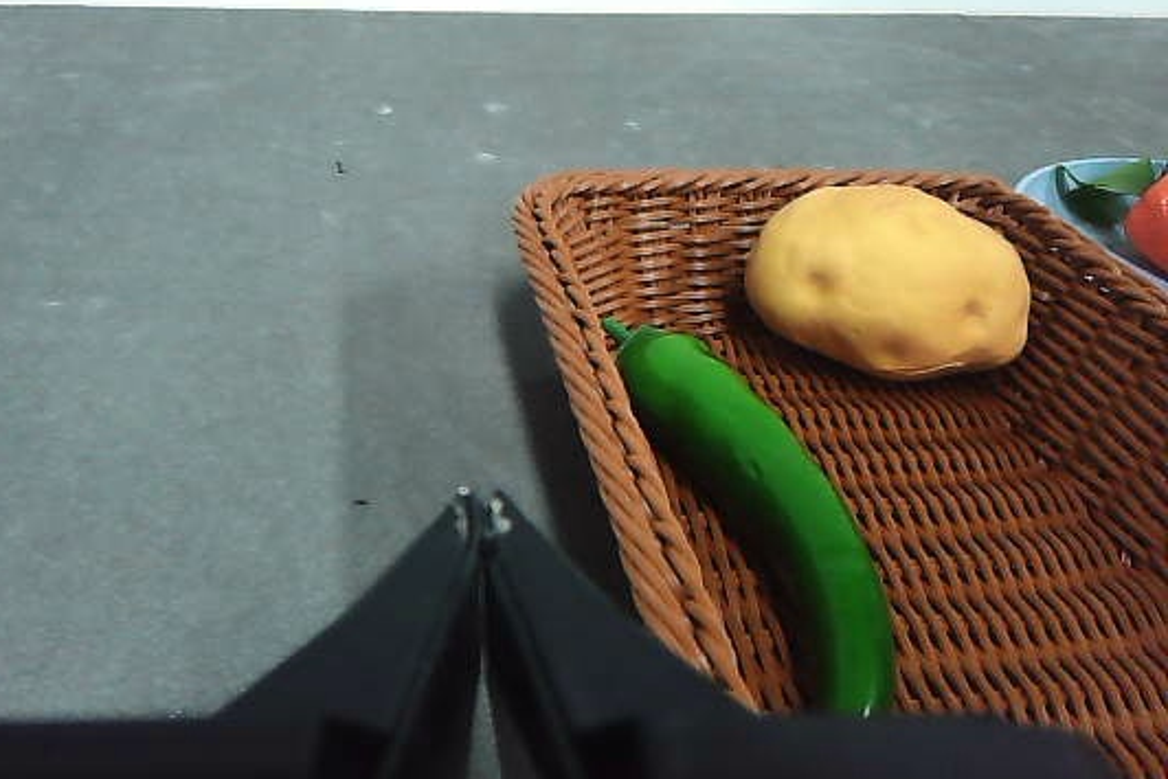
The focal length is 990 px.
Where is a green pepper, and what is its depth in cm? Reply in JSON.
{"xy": [697, 409], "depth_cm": 28.8}
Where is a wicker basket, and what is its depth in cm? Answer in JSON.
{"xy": [1004, 488], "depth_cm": 30.9}
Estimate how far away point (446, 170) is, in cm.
50.9
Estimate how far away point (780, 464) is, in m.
0.266
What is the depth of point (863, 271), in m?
0.317
